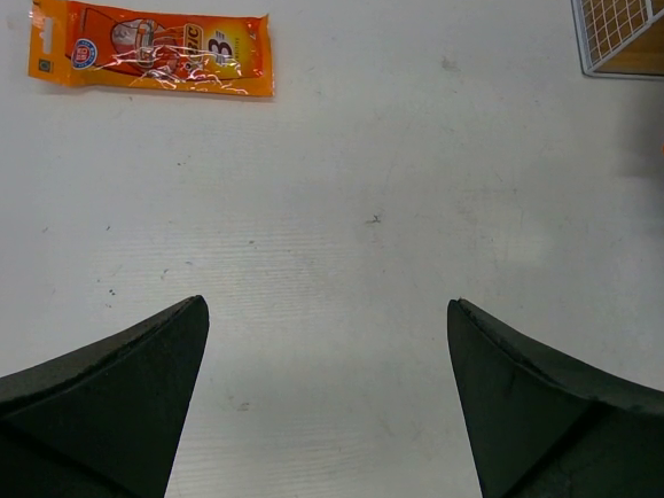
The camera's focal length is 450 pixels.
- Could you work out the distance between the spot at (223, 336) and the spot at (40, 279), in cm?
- 14.4 centimetres
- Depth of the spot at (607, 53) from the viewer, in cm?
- 41.9 centimetres
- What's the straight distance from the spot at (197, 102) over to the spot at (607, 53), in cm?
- 38.2 centimetres
